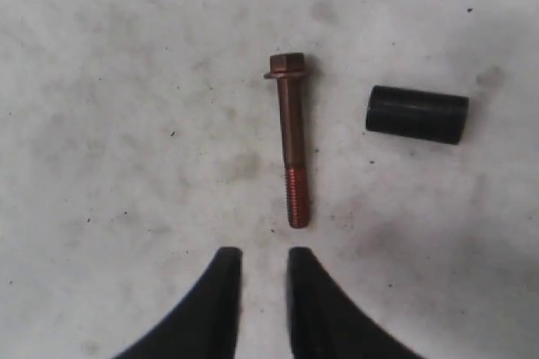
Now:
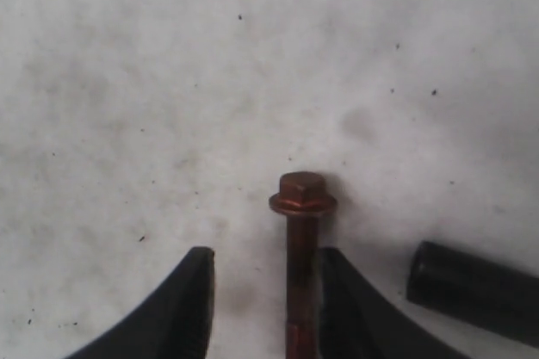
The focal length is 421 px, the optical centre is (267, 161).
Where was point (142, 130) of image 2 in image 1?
[166, 48]
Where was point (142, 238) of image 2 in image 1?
[172, 134]
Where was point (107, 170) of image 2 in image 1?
[142, 84]
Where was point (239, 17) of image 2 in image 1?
out of view
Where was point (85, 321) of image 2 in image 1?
[134, 209]
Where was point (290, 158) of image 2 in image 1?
[278, 49]
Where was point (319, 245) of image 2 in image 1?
[305, 111]
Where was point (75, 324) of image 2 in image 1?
[125, 213]
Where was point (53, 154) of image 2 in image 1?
[100, 80]
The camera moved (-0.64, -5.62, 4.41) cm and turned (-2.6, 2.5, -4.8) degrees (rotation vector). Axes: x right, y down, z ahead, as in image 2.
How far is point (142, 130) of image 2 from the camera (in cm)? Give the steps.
Same point in image 1: (166, 48)
Lens distortion: small
Corrected for the turn = (166, 48) rotated by (2.6, -2.5, 4.8) degrees = (156, 17)
Shift in y = 17 − 130 = -113 px
Pixels from centre = 17 − 161 = -144 px
Depth = (focal length × move down − pixels from centre × move ahead) / shift = (421 × (-5.62) − (-144) × 4.41) / (-113) = (-2366.02 − (-635.04)) / (-113) = -1730.98 / (-113) = 15.3 cm
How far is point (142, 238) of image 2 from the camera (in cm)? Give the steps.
Same point in image 1: (172, 134)
Lens distortion: small
Corrected for the turn = (172, 134) rotated by (2.6, -2.5, 4.8) degrees = (155, 106)
Shift in y = 106 − 238 = -132 px
Pixels from centre = 106 − 161 = -55 px
Depth = (focal length × move down − pixels from centre × move ahead) / shift = (421 × (-5.62) − (-55) × 4.41) / (-132) = (-2366.02 − (-242.55)) / (-132) = -2123.47 / (-132) = 16.1 cm
